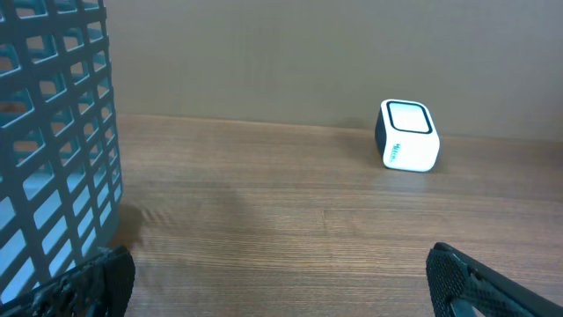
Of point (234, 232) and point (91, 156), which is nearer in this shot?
point (91, 156)

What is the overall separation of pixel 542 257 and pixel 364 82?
404 millimetres

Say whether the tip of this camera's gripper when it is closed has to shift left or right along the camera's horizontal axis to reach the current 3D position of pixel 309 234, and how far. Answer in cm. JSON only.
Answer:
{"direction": "right", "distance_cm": 3.3}

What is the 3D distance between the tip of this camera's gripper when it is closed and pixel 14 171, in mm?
154

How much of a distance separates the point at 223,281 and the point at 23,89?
22.2 centimetres

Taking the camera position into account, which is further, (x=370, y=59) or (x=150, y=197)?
(x=370, y=59)

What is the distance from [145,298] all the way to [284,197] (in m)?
0.210

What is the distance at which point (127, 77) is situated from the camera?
587mm

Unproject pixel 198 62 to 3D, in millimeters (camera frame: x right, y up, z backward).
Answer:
(-171, 195, -572)

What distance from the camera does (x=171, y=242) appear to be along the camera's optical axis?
321 millimetres

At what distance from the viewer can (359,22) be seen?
53.7 cm

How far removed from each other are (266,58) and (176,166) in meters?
0.279

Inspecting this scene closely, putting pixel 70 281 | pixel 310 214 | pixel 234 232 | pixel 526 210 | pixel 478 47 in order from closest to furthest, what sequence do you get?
pixel 70 281 < pixel 234 232 < pixel 310 214 < pixel 526 210 < pixel 478 47

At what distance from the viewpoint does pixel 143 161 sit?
0.461 meters

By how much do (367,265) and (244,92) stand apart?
427 millimetres

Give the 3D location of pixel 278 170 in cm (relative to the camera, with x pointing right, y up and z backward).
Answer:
(-0.8, -1.9, -46.8)

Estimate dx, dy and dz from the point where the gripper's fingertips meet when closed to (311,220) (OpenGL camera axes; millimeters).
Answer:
(38, -46, -276)

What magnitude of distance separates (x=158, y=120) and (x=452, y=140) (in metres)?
0.638

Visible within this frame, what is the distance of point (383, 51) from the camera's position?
0.565m

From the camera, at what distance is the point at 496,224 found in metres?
0.392

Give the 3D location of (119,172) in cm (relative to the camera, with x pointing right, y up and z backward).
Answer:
(-18.3, -1.5, -31.7)

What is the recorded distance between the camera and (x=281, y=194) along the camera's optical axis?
16.33 inches

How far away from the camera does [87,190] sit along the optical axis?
24.0 cm

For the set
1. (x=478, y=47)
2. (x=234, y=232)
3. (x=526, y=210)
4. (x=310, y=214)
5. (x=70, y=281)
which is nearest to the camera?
(x=70, y=281)

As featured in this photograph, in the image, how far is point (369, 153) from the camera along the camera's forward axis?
544 mm

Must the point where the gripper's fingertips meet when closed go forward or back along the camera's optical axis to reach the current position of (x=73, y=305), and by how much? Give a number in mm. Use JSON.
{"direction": "back", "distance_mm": 29}

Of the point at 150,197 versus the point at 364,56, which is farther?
the point at 364,56
